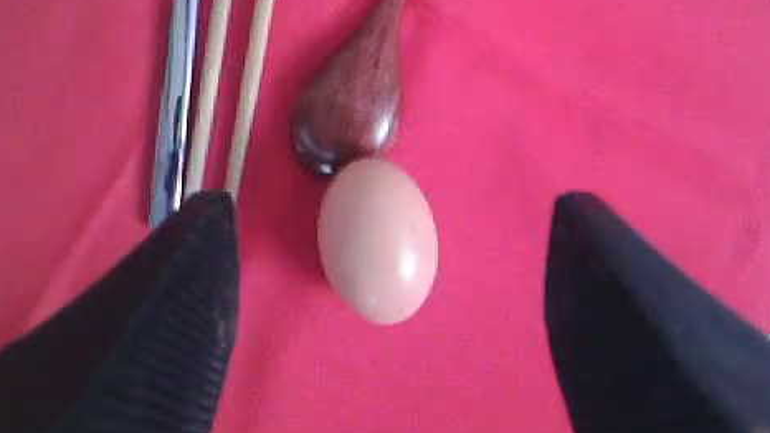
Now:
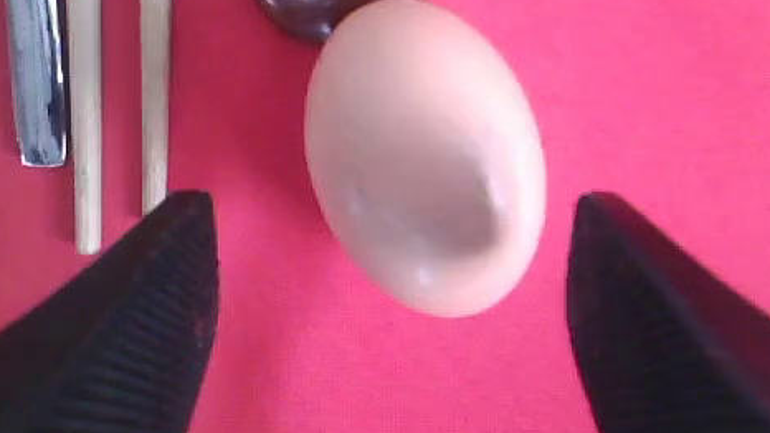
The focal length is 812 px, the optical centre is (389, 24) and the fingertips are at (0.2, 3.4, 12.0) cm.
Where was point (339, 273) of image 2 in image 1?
[316, 303]
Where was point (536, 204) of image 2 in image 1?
[432, 269]
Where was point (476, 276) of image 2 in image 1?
[400, 301]
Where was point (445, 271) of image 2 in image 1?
[384, 298]
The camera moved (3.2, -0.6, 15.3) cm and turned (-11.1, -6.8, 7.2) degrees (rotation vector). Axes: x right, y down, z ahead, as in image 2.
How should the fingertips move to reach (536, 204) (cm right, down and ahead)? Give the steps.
Same point in image 1: (432, 269)
Lens distortion: small
Without the rotation = (432, 269) rotated by (11.1, 6.8, -7.2) degrees = (546, 94)
Shift in y = 94 - 204 = -110 px
Pixels from centre = 94 - 24 = 70 px
Depth = (focal length · move down - pixels from centre · move ahead) / shift = (812 · (-0.6) - 70 · 15.3) / (-110) = (-487.2 - 1071) / (-110) = -1558.2 / (-110) = 14.2 cm
Right of the camera = (x - centre x) · depth / focal length = (536 - 389) · 14.2 / 812 = 2.6 cm
Down from the camera = (y - centre y) · depth / focal length = (204 - 24) · 14.2 / 812 = 3.1 cm
Offset = (right, down, depth) - fingertips = (2.6, 3.1, 14.2) - (0.2, 3.4, 12.0) = (2.4, -0.3, 2.2) cm
Would closing now pinch that exact spot? no
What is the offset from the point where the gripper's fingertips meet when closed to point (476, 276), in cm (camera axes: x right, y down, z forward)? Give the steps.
Same point in image 1: (400, 301)
Lens distortion: small
Without the rotation = (400, 301) rotated by (11.1, 6.8, -7.2) degrees = (518, 127)
Shift in y = 127 - 276 = -149 px
Pixels from centre = 127 - 24 = 103 px
Depth = (focal length · move down - pixels from centre · move ahead) / shift = (812 · (-0.6) - 103 · 15.3) / (-149) = (-487.2 - 1575.9) / (-149) = -2063.1 / (-149) = 13.8 cm
Right of the camera = (x - centre x) · depth / focal length = (476 - 389) · 13.8 / 812 = 1.5 cm
Down from the camera = (y - centre y) · depth / focal length = (276 - 24) · 13.8 / 812 = 4.3 cm
Offset = (right, down, depth) - fingertips = (1.5, 4.3, 13.8) - (0.2, 3.4, 12.0) = (1.3, 0.9, 1.8) cm
Would closing now pinch that exact spot? maybe
